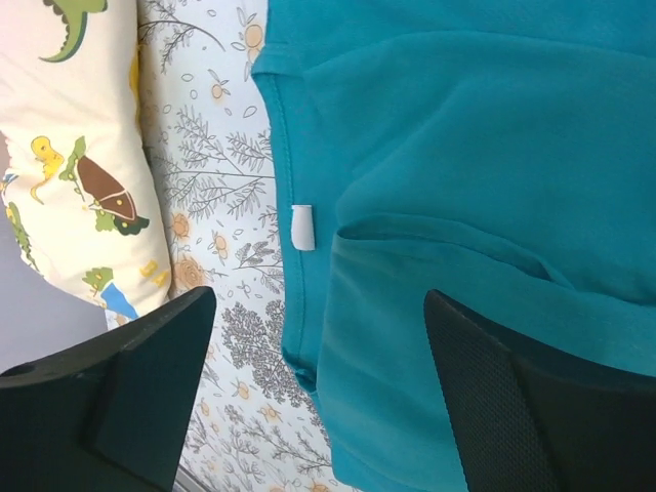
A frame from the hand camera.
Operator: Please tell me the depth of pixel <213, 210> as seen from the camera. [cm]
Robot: 27.2 cm.
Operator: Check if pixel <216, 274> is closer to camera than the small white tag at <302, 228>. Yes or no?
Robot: No.
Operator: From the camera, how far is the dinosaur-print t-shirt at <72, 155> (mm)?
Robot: 267 mm.
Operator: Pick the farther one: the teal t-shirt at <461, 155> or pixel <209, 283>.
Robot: Pixel <209, 283>.
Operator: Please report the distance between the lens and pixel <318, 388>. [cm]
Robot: 23.1 cm.
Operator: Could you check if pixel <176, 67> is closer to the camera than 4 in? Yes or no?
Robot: No.
